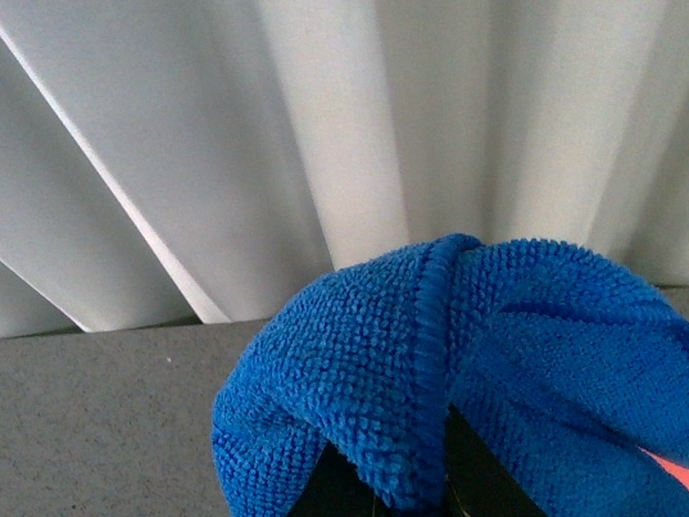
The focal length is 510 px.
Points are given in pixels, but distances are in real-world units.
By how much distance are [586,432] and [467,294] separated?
0.243ft

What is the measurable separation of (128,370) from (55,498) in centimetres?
13.3

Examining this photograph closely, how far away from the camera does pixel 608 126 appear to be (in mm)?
324

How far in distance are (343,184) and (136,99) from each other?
15.1cm

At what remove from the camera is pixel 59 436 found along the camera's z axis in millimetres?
499

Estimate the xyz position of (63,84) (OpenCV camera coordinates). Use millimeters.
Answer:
(-165, -103, 297)

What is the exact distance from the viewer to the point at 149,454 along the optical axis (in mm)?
474

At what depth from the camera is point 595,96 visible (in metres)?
0.310

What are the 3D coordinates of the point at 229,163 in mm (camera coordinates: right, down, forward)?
(-90, -74, 397)

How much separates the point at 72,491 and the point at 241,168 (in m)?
0.338

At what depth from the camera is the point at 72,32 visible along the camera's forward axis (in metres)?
0.282

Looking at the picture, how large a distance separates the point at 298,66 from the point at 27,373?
0.473 metres

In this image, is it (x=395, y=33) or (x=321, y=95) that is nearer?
(x=395, y=33)

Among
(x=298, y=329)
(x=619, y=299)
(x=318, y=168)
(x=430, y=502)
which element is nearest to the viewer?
(x=430, y=502)

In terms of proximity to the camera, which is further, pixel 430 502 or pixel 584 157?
pixel 584 157

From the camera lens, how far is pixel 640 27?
0.886 feet

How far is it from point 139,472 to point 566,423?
17.33 inches

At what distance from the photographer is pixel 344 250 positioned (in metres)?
0.462

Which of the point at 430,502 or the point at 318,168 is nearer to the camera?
the point at 430,502

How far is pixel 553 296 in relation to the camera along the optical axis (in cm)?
11.0

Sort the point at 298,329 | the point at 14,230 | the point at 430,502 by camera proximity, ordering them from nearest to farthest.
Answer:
the point at 430,502, the point at 298,329, the point at 14,230

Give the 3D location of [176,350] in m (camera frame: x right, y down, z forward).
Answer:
(-0.181, 0.099, 0.545)

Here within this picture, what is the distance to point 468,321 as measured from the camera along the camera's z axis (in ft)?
0.290
